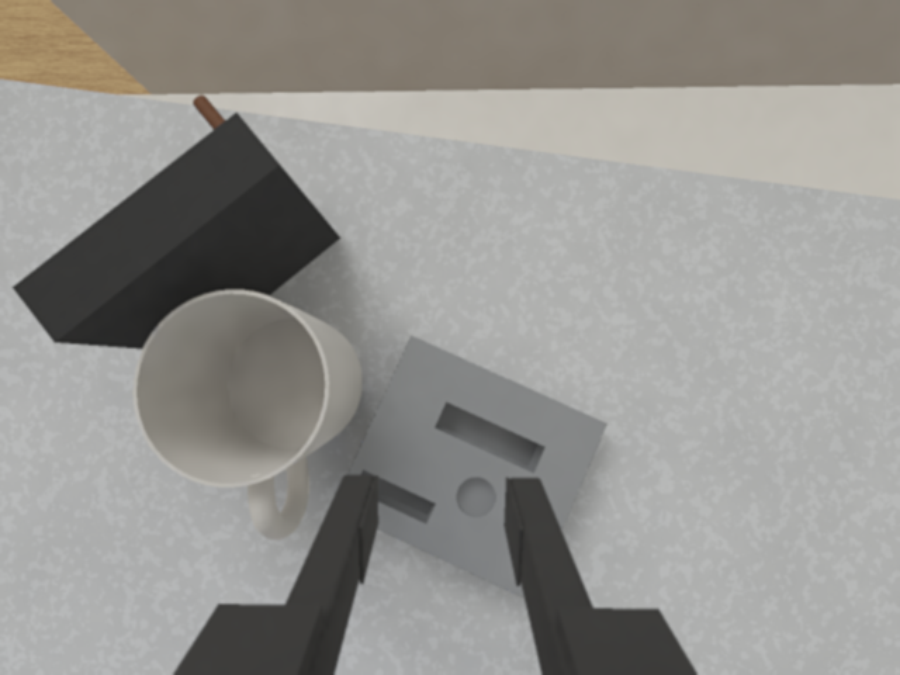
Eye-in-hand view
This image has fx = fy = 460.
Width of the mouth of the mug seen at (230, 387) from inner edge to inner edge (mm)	70
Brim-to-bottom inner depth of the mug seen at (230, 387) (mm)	67
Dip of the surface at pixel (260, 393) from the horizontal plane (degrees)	0
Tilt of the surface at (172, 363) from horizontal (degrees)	89
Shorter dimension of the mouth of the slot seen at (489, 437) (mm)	14
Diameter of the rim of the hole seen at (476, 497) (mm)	19
